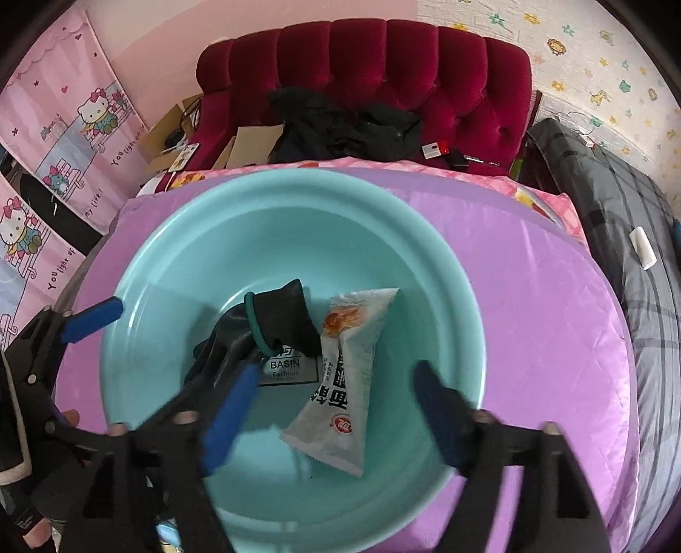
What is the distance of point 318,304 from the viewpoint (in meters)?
0.236

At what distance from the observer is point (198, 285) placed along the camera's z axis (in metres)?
0.219

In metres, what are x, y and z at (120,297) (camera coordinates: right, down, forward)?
(-0.177, 0.002, 0.162)

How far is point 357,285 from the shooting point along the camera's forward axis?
8.58 inches

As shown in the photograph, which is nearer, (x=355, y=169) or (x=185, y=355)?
(x=185, y=355)

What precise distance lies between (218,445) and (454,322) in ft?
0.423

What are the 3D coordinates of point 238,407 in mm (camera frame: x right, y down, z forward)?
(-37, 42, 88)

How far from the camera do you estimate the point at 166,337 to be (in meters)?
0.199

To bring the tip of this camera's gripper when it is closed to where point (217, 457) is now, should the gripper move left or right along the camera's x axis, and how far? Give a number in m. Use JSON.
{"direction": "left", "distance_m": 0.039}

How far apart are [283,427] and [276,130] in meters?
0.889

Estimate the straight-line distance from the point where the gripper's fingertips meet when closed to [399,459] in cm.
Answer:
7.0

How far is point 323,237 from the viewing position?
0.688 feet

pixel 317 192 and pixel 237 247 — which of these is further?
pixel 237 247

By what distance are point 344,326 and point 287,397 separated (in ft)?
0.283

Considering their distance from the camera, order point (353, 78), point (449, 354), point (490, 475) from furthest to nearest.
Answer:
1. point (353, 78)
2. point (449, 354)
3. point (490, 475)

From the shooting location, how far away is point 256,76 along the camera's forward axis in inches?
25.90

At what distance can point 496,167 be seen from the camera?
0.785 metres

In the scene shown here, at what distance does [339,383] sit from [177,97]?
1468mm

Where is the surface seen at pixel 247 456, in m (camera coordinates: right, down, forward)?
(-0.076, 0.140, 0.187)

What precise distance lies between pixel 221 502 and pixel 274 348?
127mm

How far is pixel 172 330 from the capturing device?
206 millimetres

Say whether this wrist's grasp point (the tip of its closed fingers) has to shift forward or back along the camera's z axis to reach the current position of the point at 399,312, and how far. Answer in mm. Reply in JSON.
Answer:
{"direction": "forward", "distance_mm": 59}

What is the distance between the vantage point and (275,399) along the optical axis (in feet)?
0.692

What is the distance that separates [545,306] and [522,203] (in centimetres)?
14.4

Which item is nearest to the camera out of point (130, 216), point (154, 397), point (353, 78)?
point (154, 397)

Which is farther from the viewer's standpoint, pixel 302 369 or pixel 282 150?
pixel 282 150

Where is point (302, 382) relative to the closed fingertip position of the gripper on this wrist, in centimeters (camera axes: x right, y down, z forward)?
(-3.0, 3.8, 8.5)
